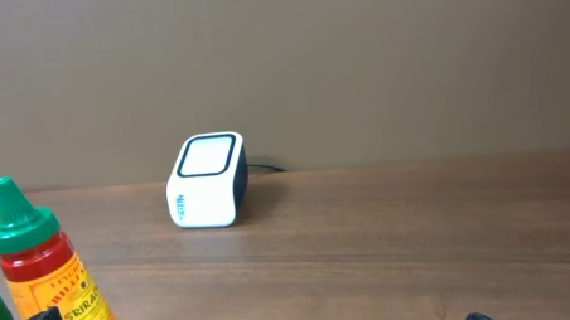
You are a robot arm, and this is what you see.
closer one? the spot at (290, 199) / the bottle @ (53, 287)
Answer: bottle @ (53, 287)
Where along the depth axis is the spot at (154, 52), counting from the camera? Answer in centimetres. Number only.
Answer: 59.4
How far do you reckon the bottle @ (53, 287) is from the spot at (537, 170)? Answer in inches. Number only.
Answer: 21.8
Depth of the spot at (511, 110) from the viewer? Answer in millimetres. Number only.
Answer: 566
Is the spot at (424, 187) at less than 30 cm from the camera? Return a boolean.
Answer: False
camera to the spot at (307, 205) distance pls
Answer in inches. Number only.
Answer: 21.1
